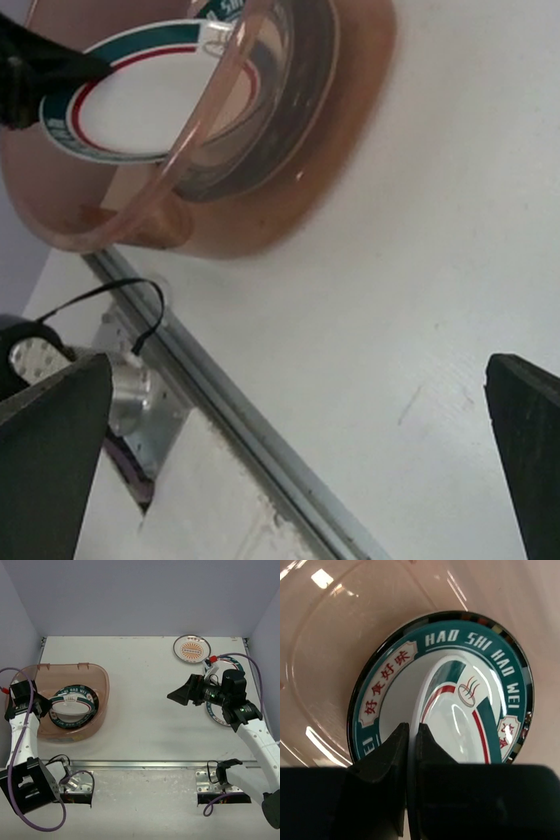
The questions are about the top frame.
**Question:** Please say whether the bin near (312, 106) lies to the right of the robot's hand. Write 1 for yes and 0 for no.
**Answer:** 1

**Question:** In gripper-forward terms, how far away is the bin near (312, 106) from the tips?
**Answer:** 13.7 in

